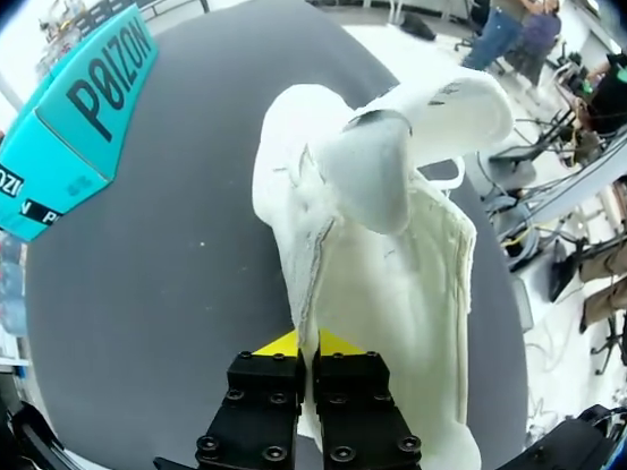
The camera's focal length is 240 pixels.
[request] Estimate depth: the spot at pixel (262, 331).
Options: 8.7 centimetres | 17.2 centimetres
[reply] 17.2 centimetres
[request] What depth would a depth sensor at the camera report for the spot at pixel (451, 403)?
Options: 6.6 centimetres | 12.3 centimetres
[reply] 12.3 centimetres
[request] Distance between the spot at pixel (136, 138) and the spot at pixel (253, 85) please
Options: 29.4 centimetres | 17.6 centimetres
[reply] 17.6 centimetres
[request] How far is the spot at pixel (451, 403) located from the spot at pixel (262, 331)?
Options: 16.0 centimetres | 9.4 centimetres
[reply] 16.0 centimetres
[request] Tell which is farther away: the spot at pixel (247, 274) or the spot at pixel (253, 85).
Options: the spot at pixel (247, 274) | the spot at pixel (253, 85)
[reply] the spot at pixel (253, 85)
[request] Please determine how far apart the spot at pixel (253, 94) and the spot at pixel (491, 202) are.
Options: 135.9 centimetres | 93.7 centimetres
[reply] 93.7 centimetres
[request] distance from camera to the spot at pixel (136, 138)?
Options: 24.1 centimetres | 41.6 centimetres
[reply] 24.1 centimetres
